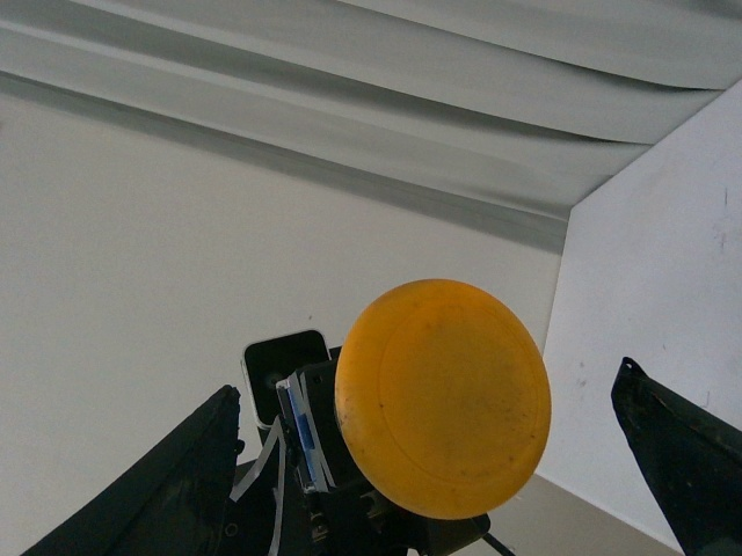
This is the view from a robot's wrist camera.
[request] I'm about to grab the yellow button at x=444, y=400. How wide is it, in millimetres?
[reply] Measured across, the yellow button at x=444, y=400 comes to 37 mm.
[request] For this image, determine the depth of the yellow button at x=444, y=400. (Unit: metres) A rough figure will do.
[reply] The range from the camera to the yellow button at x=444, y=400 is 0.07 m.
